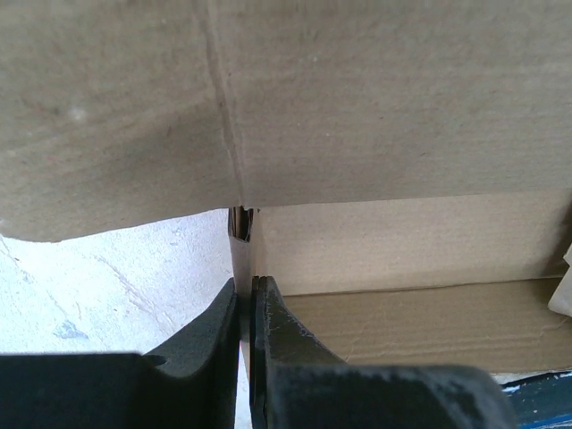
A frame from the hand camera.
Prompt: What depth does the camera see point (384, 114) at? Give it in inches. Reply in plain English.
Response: In this image, the depth of point (384, 114) is roughly 3.3 inches.

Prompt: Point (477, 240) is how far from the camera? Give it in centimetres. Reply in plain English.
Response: The distance from the camera to point (477, 240) is 18.5 centimetres.

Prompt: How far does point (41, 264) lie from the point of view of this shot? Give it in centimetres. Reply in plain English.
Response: Measured from the camera, point (41, 264) is 17.8 centimetres away.

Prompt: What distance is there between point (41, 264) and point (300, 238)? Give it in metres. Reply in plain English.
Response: Taking depth into account, point (41, 264) and point (300, 238) are 0.124 metres apart.

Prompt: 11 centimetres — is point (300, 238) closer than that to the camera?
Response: No.

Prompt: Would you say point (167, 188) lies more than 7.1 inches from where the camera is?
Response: No.

